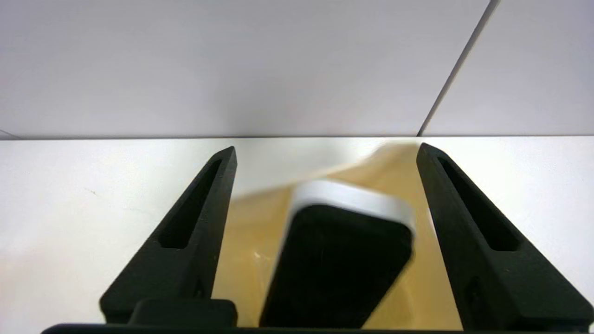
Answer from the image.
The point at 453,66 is 9.0cm above the work surface.
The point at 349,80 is 7.6cm above the work surface.
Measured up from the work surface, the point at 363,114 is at 3.4cm.
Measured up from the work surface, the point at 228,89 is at 6.8cm.
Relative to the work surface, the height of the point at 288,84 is 7.2cm.
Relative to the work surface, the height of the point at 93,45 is 11.6cm.
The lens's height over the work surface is 24.9cm.
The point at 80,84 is 7.9cm above the work surface.
